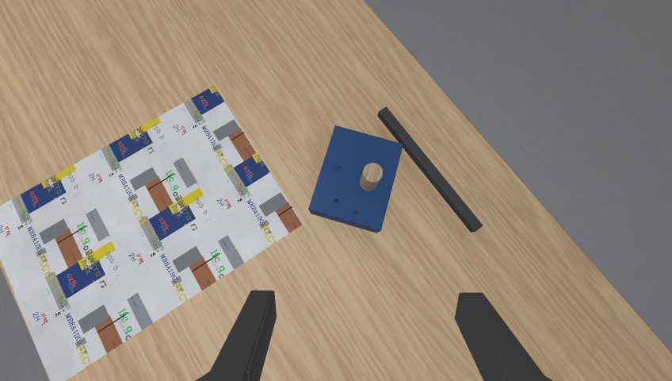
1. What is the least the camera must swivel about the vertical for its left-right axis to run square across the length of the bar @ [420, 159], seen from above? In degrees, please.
36 deg
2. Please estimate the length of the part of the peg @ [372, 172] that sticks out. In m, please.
0.036 m
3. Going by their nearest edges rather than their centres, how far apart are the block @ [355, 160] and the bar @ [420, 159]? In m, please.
0.010 m
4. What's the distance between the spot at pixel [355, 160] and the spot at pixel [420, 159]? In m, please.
0.080 m
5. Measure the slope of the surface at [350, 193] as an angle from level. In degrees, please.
0 deg
